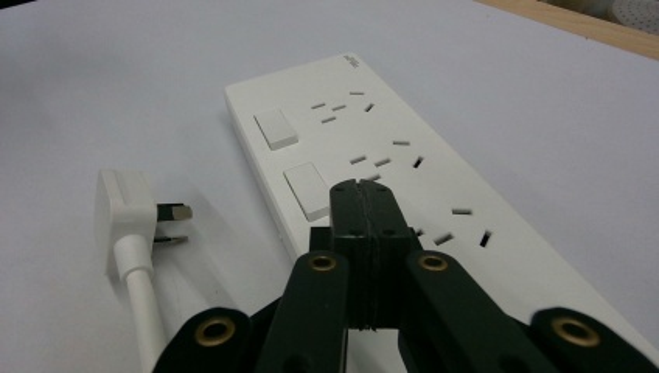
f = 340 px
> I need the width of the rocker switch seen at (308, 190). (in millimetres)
About 14 millimetres.
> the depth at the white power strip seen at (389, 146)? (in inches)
About 6.2 inches.
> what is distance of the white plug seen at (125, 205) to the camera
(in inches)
About 4.9 inches.
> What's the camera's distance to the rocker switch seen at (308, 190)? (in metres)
About 0.141 metres.
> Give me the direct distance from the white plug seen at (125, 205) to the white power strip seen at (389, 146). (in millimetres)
About 111 millimetres.
